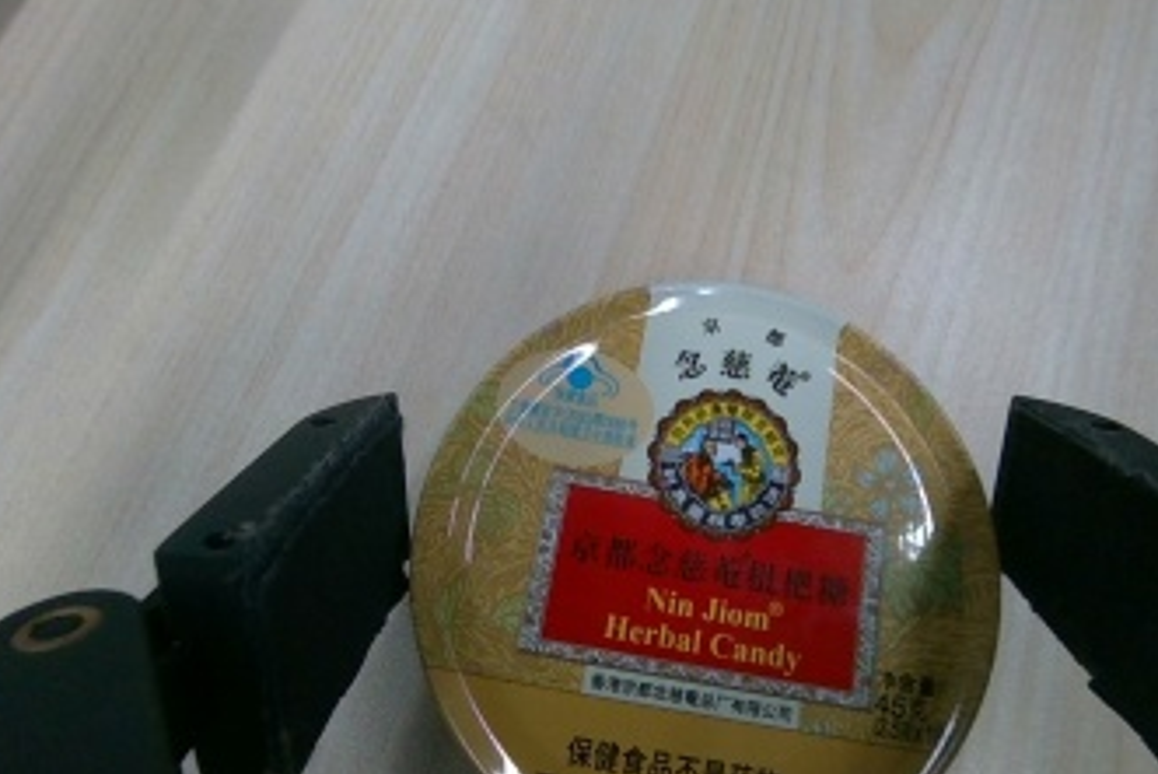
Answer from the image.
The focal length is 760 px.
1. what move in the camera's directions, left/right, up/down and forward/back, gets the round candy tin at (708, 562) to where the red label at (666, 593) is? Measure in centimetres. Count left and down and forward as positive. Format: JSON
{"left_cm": 0.5, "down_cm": 0.3, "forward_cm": -0.1}
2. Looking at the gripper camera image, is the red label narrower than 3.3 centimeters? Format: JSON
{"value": true}
